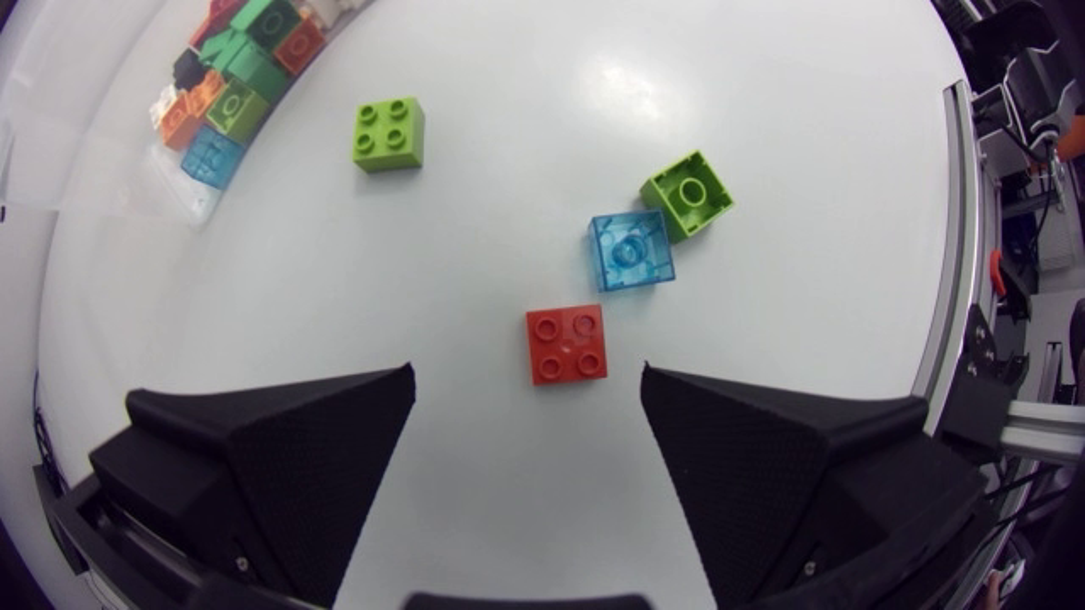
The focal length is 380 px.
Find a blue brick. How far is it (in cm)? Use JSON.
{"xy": [631, 253], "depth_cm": 16.1}
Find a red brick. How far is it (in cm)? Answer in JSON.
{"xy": [568, 344], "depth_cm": 15.7}
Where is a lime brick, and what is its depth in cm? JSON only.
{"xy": [392, 133], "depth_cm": 16.5}
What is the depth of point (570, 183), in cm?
18.2
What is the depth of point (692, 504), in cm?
7.5
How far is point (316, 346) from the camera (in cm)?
17.8
